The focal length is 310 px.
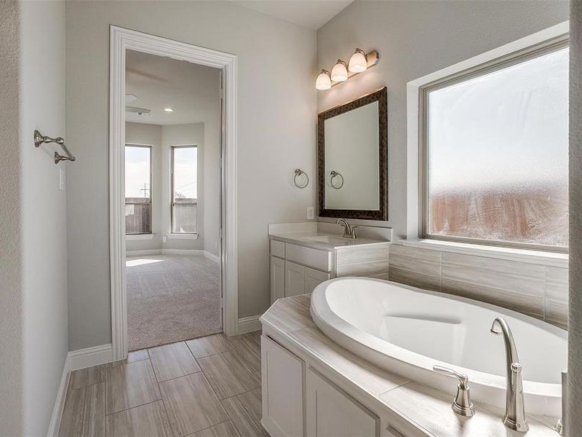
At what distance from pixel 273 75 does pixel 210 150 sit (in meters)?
3.41

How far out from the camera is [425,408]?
0.83 m

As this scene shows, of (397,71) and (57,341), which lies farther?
(397,71)

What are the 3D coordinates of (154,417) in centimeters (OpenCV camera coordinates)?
(-71, 104, 167)

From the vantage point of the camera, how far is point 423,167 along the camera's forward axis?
224 cm

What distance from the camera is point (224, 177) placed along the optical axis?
106 inches

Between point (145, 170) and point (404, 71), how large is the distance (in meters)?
5.68

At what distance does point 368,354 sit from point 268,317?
0.57m

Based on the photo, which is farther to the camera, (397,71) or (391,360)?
(397,71)

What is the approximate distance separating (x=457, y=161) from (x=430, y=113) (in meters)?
0.43

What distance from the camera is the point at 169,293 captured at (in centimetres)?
389

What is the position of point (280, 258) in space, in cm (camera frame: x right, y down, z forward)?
(-9, 34, 272)

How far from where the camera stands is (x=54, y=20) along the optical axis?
1.70m

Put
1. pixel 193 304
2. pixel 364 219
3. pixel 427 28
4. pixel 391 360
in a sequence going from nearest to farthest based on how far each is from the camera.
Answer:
1. pixel 391 360
2. pixel 427 28
3. pixel 364 219
4. pixel 193 304

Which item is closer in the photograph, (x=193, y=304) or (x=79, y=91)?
(x=79, y=91)

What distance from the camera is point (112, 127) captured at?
224 cm

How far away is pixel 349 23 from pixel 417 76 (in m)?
0.97

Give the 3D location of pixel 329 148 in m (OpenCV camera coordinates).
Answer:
(0.37, -0.66, 2.97)

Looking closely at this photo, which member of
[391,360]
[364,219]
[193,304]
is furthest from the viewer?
[193,304]

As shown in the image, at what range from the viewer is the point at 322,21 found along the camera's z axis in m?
2.92

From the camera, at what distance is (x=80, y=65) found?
2144mm

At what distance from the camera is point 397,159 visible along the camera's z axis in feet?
7.46

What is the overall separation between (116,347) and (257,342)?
100 cm
